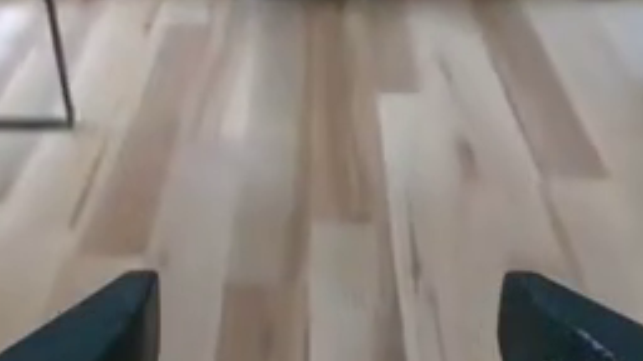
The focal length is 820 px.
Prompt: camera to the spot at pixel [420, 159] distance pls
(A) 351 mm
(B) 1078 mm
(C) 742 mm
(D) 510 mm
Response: D

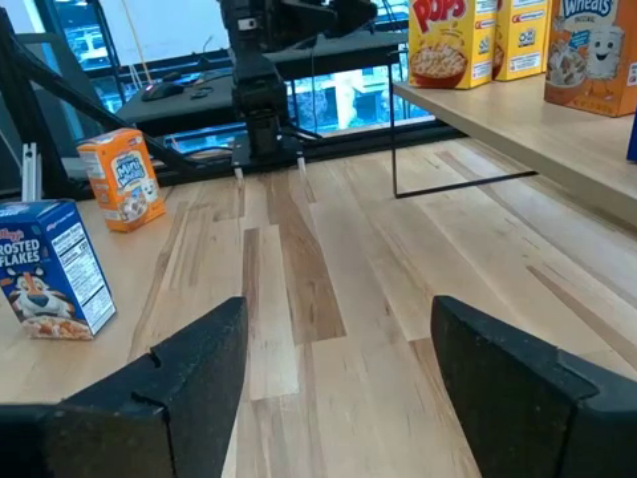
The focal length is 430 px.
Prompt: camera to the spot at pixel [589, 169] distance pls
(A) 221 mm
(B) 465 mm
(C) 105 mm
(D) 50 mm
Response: A

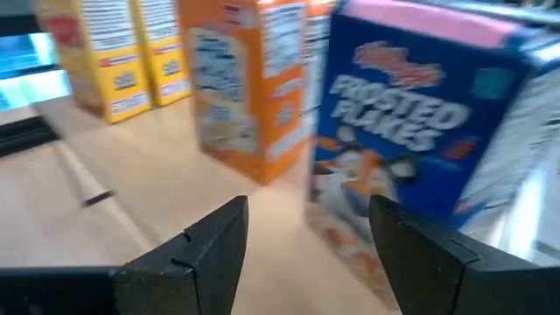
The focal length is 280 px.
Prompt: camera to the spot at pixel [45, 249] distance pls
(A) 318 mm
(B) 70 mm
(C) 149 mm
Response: A

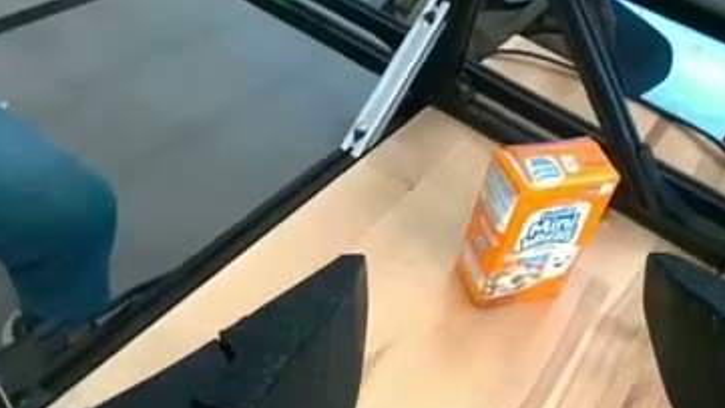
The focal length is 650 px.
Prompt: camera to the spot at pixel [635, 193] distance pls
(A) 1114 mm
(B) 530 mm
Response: B

